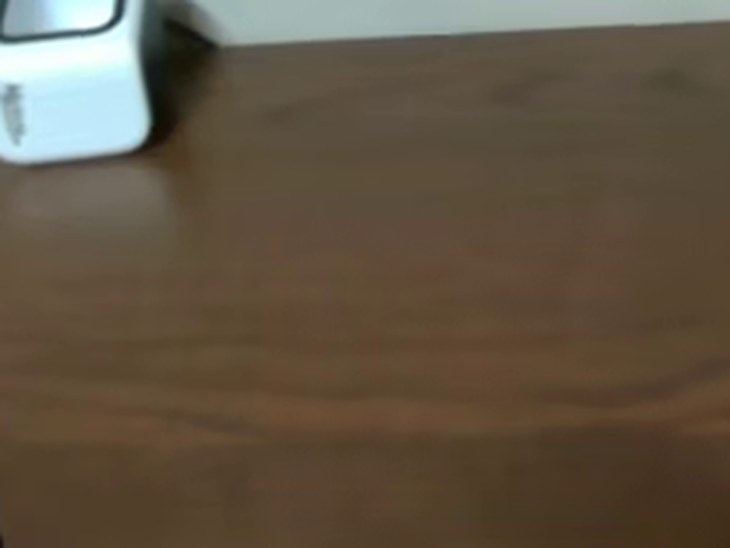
- please estimate depth for the scanner seen at (67, 50)
[inches]
- The depth is 19.0 inches.
- camera to the spot at pixel (56, 304) distance pls
[inches]
- Looks like 16.4 inches.
- Give me the depth of the spot at pixel (50, 364). [inches]
- I'd estimate 15.2 inches.
- what depth is the spot at pixel (119, 413) at
[inches]
- 14.1 inches or so.
